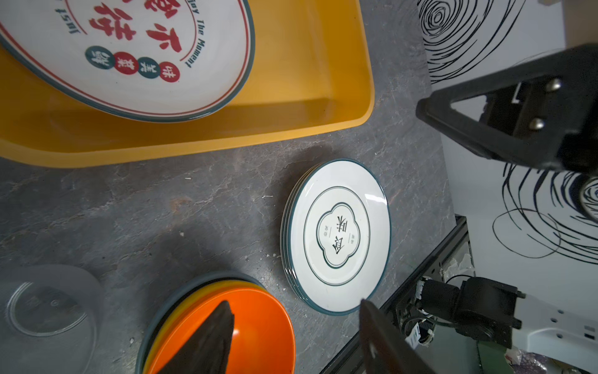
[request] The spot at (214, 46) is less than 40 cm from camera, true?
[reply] Yes.
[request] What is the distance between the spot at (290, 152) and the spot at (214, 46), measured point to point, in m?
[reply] 0.140 m.
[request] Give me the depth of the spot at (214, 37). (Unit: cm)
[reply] 21.3 cm.
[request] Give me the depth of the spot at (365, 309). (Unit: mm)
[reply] 86 mm.
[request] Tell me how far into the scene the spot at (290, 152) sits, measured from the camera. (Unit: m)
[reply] 0.291 m.
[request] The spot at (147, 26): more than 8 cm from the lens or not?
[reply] Yes.
